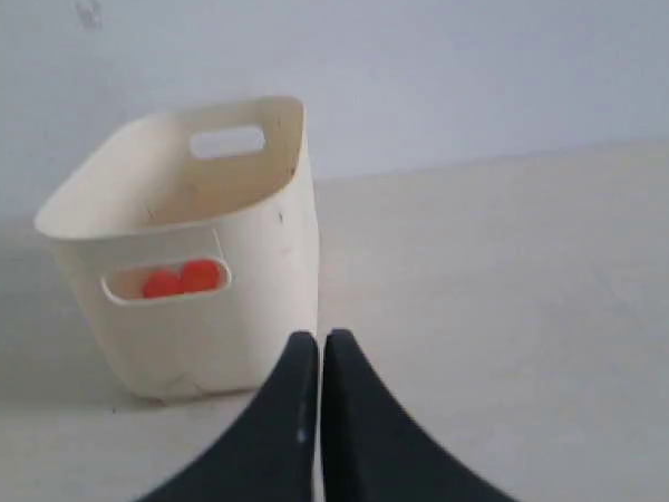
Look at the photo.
Prompt: Using depth, how far is pixel (95,397) from pixel (351,176), in m?
Response: 0.399m

Prompt: Need to know the nearer one: pixel (174,58) or pixel (109,353).
Response: pixel (109,353)

Prompt: How far is pixel (54,88) away from pixel (210,227), in m?
Response: 0.435m

Prompt: Which is closer to the camera if you compare pixel (54,88) and pixel (95,397)?
Response: pixel (95,397)

